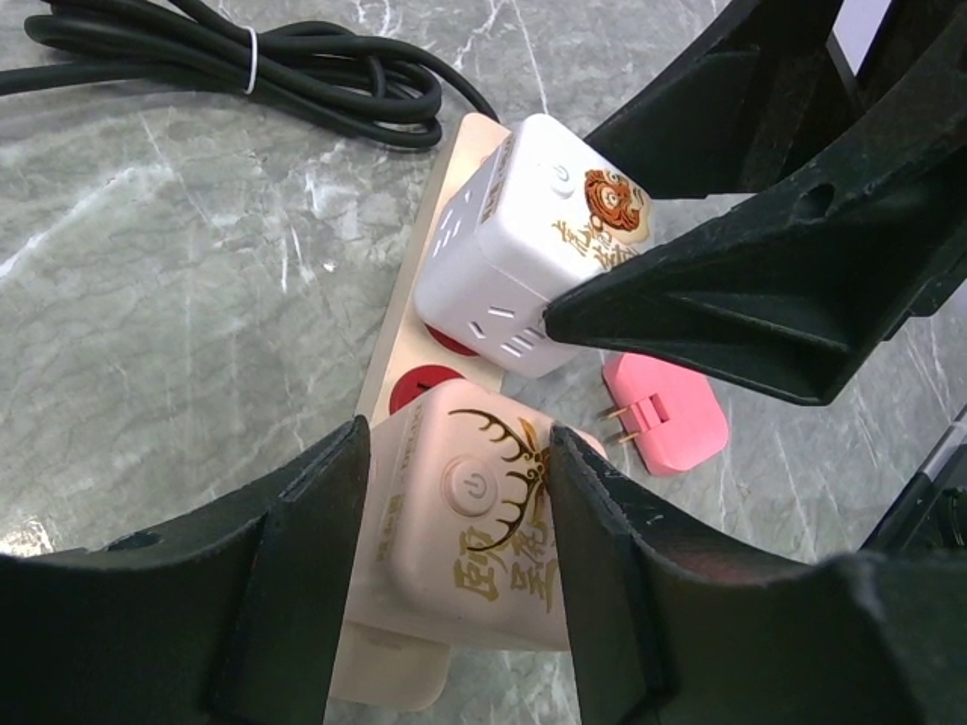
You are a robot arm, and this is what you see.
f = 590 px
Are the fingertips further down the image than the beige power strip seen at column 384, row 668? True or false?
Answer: False.
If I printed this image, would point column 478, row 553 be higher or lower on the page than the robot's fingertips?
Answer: Lower.
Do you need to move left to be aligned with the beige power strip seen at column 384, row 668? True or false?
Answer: True.
